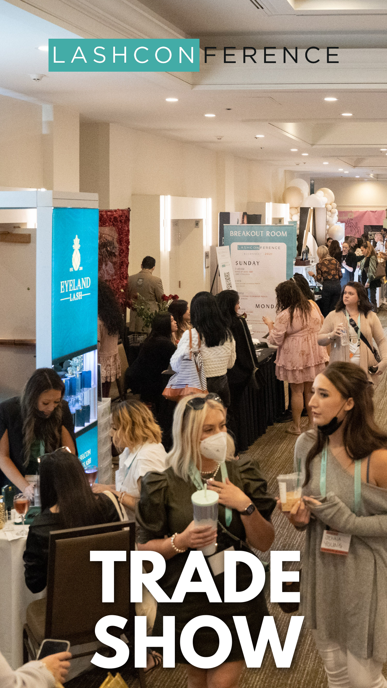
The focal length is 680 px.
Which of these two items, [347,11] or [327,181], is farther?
[327,181]

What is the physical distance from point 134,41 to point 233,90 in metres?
1.31

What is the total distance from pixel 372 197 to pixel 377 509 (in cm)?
2118

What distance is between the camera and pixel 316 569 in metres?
2.13

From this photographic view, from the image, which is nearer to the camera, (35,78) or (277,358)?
(35,78)

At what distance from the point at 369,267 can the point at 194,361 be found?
837cm

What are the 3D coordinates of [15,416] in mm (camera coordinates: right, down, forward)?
(-862, 350, 3314)

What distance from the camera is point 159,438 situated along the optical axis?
127 inches

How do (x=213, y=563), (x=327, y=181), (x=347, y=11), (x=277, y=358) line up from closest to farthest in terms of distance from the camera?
(x=213, y=563)
(x=347, y=11)
(x=277, y=358)
(x=327, y=181)

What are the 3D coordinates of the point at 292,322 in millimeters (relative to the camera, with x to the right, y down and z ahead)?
(863, -190, 5973)

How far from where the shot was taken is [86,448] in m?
4.26

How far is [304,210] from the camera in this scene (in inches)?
622

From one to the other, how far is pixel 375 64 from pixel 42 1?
9.35ft

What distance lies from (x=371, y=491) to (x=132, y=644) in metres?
1.21

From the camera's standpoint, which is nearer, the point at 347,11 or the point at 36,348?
the point at 36,348

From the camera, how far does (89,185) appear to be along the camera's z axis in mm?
7465

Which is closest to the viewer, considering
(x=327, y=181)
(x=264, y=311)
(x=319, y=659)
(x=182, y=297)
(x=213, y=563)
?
(x=213, y=563)

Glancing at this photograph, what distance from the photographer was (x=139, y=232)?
8344 millimetres

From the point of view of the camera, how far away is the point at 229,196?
12.1m

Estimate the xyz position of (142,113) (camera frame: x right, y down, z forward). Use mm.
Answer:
(-504, -2286, 6781)

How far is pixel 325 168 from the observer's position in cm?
1617

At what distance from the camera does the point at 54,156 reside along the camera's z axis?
6.09m

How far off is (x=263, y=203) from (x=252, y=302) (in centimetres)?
612
